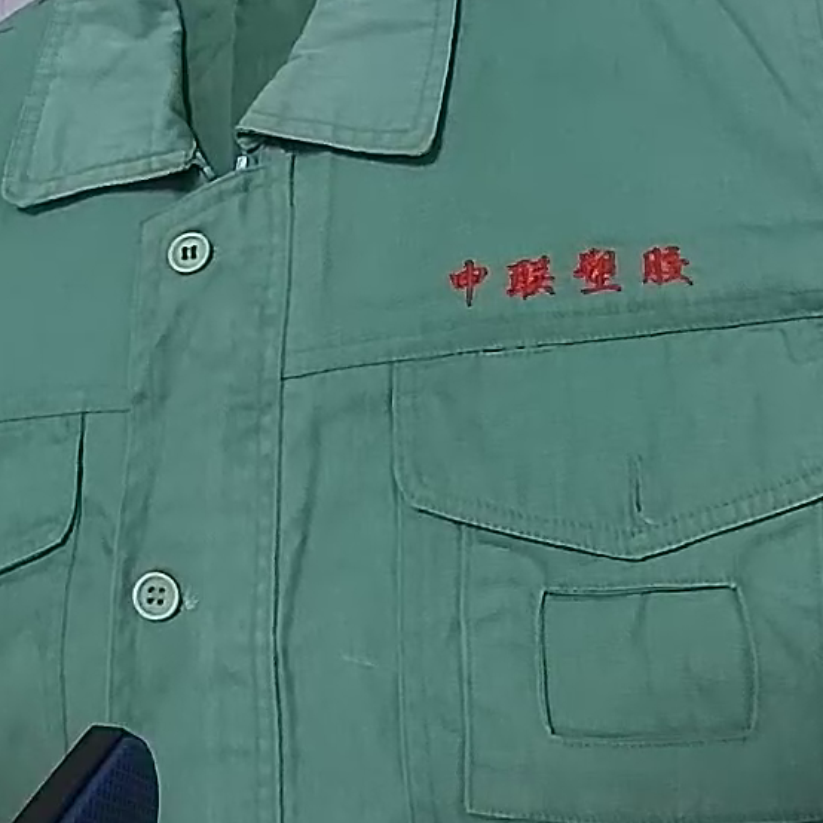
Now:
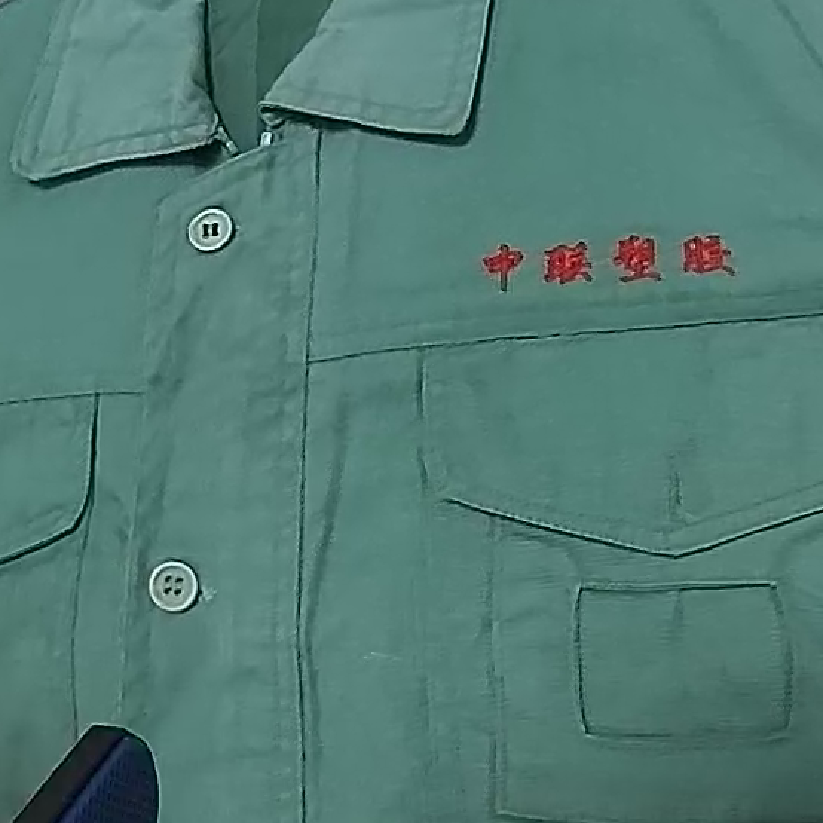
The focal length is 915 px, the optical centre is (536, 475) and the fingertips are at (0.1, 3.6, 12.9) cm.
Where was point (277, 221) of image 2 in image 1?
[254, 241]
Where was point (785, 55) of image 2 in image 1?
[743, 66]
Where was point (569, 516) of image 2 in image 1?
[535, 521]
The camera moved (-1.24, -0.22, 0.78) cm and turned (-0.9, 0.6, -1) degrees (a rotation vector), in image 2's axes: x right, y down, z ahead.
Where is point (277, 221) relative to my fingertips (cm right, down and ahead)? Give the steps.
In image 1: (254, 241)
Lens distortion: too large to triangulate
Depth ≈ 27.9 cm
Right of the camera ≈ -8.4 cm
Down from the camera ≈ -8.2 cm
From the fingertips = (right, down, depth) − fingertips = (-8.4, -8.2, 27.9) − (0.1, 3.6, 12.9) = (-8.5, -11.8, 15.0) cm
Between the fingers? no
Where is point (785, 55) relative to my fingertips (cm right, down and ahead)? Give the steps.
In image 1: (743, 66)
Lens distortion: too large to triangulate
Depth ≈ 25.8 cm
Right of the camera ≈ 7.8 cm
Down from the camera ≈ -13.2 cm
From the fingertips = (right, down, depth) − fingertips = (7.8, -13.2, 25.8) − (0.1, 3.6, 12.9) = (7.7, -16.8, 12.9) cm
Between the fingers? no
